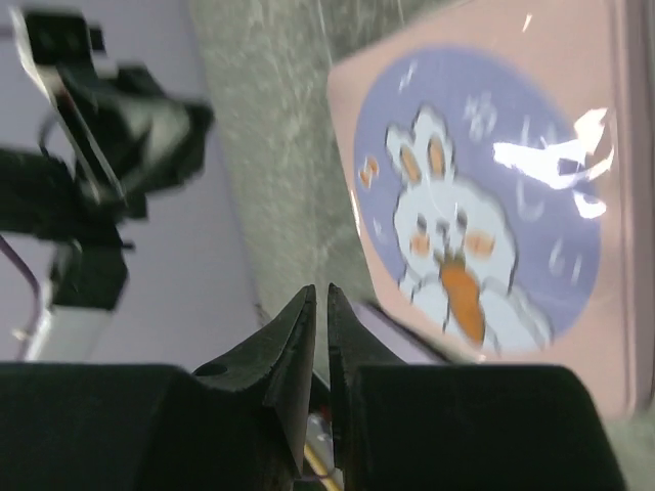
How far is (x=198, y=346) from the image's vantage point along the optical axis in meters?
0.914

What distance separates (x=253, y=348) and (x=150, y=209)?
77.7 cm

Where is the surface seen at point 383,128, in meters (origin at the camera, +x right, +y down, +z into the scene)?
(0.027, -0.065, 0.226)

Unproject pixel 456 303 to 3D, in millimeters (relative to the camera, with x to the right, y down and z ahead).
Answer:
(68, 34, 225)

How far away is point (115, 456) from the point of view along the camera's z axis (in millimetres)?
29

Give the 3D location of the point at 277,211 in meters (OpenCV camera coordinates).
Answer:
(-0.090, -0.050, 0.632)

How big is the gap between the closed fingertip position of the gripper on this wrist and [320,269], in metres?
0.405

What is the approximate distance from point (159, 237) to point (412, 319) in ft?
2.203

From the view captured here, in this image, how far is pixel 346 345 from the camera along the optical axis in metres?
0.088

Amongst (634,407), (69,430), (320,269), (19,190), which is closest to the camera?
(69,430)

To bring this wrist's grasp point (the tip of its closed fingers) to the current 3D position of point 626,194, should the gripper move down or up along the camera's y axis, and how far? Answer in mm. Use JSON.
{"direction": "up", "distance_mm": 35}

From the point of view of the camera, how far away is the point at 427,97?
0.191 m

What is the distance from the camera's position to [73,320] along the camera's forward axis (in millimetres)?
382

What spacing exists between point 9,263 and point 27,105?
271 mm

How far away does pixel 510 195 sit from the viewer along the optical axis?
0.172m

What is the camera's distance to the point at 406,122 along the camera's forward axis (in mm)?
209

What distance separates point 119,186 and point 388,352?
253 millimetres

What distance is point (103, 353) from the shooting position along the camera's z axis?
81.6 centimetres

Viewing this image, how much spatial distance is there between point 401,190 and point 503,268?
73 millimetres

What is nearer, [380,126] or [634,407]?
[634,407]

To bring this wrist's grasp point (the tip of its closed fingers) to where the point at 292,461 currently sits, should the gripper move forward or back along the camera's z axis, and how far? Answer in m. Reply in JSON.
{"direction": "back", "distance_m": 0.079}

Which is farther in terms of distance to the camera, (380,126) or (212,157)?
(212,157)

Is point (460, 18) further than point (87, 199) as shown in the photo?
No

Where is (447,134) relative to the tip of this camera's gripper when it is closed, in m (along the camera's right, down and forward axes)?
(0.058, -0.070, 0.040)

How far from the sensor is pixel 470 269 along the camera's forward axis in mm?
208

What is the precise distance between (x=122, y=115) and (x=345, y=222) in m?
0.243

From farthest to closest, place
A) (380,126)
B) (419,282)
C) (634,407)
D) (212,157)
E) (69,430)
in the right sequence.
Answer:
(212,157), (419,282), (380,126), (634,407), (69,430)
